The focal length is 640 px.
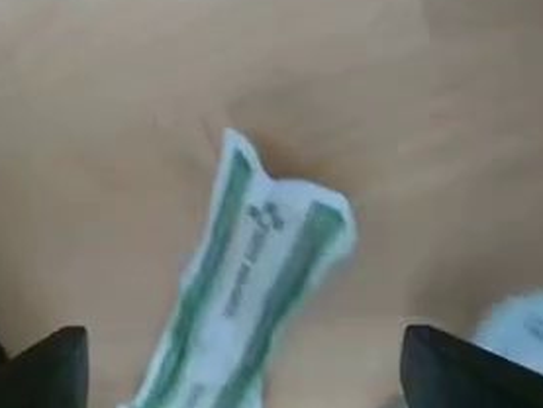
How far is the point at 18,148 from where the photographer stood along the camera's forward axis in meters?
0.12

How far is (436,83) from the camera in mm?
98

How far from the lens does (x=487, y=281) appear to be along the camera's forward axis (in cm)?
11.1

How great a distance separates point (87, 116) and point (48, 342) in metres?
0.04

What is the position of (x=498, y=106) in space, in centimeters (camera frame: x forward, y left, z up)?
(9.7, -3.2, 1.4)

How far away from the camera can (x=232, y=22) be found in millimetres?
102

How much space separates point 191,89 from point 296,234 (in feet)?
0.10

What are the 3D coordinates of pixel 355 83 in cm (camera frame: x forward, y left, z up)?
(10.1, -1.2, 1.8)

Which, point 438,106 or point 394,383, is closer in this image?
point 438,106

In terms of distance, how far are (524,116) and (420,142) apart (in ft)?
0.05

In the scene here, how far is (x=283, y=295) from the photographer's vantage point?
0.404 ft

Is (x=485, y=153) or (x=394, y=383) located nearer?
(x=485, y=153)

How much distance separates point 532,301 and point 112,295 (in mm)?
82

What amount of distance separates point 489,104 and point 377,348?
50 mm

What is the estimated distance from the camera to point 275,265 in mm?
120

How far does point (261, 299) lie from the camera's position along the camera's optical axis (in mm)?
125

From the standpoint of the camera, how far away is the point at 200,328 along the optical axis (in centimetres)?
13.3

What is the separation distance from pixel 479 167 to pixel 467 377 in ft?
0.11

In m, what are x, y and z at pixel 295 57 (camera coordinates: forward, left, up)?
(0.102, -0.003, 0.023)

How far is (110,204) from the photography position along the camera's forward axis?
125mm
